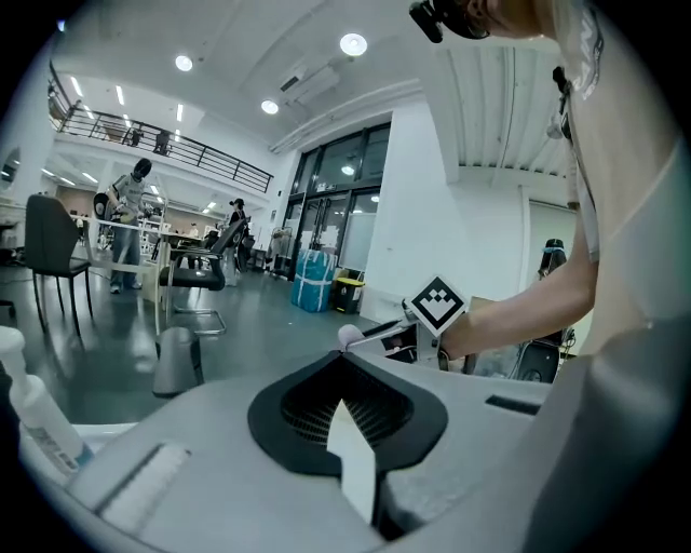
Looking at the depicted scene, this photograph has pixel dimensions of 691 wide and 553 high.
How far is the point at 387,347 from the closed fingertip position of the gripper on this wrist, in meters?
0.158

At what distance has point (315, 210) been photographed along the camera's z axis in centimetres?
432.6

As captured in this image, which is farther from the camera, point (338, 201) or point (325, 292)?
point (338, 201)

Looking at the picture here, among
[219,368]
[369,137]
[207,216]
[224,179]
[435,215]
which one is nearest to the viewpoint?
[219,368]

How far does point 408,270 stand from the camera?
96.69 inches

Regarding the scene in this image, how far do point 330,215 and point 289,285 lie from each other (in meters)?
2.072

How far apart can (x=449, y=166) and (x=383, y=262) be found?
1.775 m

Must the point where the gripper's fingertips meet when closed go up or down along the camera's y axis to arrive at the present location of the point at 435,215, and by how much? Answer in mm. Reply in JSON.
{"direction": "up", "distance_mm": 940}

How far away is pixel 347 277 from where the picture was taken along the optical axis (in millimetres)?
3248

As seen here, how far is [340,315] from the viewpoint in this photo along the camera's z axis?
2.456 metres

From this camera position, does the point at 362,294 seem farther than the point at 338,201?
No

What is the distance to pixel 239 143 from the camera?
13.653 feet

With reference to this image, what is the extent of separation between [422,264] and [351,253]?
5.284 ft

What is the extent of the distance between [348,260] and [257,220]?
444.5 cm

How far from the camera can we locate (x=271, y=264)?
5.058 meters

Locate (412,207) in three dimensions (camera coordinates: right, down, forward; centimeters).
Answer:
(114.2, -107.1, 246.2)

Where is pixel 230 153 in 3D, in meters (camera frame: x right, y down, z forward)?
(-3.802, -3.997, 4.071)

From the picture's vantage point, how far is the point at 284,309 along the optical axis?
2.218m

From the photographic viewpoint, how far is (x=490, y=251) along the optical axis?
177.5 centimetres

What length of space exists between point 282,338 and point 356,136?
5.115m

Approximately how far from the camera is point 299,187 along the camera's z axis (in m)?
4.935

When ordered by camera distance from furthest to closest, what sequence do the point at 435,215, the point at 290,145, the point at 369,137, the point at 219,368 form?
the point at 290,145, the point at 369,137, the point at 435,215, the point at 219,368

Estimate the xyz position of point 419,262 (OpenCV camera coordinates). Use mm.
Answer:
(1164, -149, 2365)

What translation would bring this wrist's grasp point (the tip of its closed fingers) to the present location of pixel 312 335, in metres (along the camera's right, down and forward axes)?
(-0.335, 0.606, 1.515)

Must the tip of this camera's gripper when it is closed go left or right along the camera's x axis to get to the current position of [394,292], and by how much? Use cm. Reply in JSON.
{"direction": "right", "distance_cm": 81.7}

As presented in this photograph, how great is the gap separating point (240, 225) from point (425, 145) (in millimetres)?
3235

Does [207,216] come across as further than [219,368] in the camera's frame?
Yes
